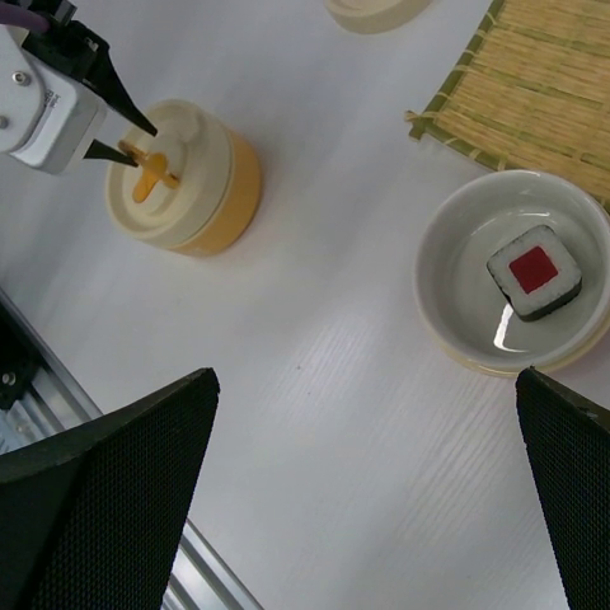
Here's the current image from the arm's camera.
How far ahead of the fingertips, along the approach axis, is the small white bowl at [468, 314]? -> Something like 4.6 in.
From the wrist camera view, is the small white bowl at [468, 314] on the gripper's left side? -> no
